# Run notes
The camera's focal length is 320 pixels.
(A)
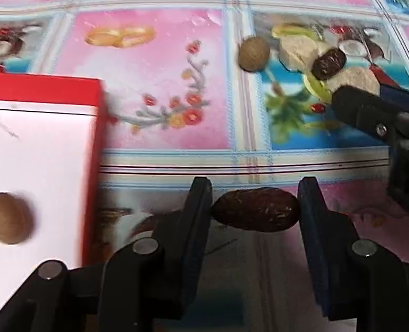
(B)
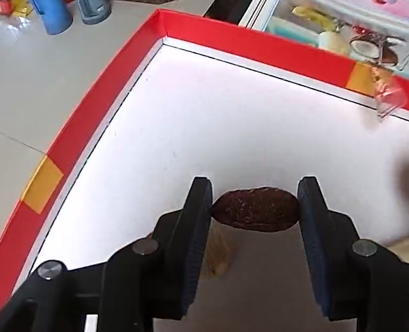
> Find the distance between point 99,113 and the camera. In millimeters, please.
166
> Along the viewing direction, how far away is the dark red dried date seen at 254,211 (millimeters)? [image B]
115
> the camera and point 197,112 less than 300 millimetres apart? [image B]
yes
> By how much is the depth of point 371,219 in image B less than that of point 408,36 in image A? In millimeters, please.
82
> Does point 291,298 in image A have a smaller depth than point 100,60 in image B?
yes
